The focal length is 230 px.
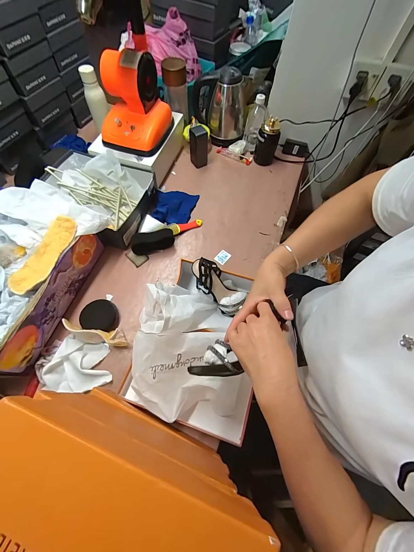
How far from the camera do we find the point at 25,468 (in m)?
0.225

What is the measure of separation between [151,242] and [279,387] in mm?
523

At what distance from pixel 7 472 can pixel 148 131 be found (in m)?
0.827

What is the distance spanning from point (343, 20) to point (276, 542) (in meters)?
1.394

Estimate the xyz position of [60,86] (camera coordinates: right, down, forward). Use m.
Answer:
(-0.502, -0.647, 0.801)

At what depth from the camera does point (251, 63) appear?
82.8 cm

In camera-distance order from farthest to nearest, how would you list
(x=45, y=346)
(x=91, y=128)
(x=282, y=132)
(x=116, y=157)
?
(x=91, y=128) > (x=282, y=132) > (x=116, y=157) > (x=45, y=346)

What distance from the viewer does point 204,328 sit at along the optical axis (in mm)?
539

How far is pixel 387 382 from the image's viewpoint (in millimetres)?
223

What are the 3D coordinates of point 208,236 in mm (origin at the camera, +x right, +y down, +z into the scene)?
(5, -130, 764)

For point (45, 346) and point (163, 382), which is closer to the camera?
point (163, 382)

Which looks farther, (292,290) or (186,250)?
(186,250)

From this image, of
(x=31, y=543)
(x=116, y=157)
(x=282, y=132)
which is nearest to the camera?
(x=31, y=543)

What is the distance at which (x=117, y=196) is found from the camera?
778 mm

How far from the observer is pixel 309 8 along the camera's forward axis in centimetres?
72.6

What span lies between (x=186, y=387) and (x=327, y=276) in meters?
0.831

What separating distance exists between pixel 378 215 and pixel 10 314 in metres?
0.693

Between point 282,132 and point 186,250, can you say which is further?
point 282,132

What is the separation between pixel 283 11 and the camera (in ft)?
3.649

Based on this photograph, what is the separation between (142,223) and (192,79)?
0.632m

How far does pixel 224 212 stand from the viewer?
0.810 meters

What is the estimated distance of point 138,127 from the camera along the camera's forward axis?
720 millimetres

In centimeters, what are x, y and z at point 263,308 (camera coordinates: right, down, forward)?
(8.9, 5.1, 36.8)
